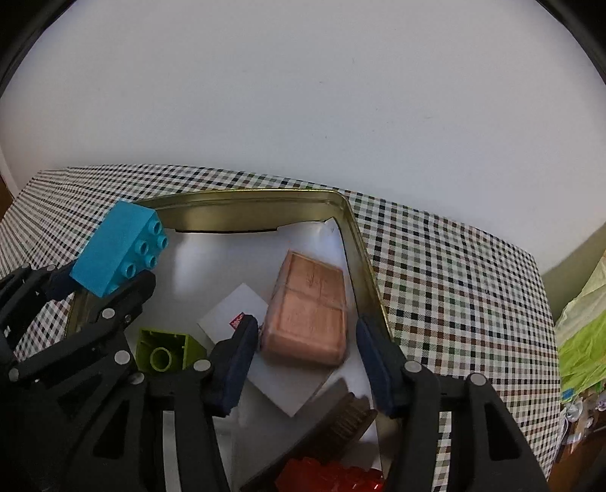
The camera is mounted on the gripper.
- closer to viewer the surface at <409, 398> vs the surface at <379, 341>: the surface at <409, 398>
- the surface at <168, 400> / the surface at <409, 398> distance: 8.3 centimeters
- closer: the surface at <236, 355> or the surface at <168, 400>: the surface at <168, 400>
- camera depth of the surface at <394, 397>: 6.6 centimeters
- viewer distance to the surface at <458, 408>: 6.0 centimeters
- the surface at <185, 390> distance to camera: 6.1 centimeters
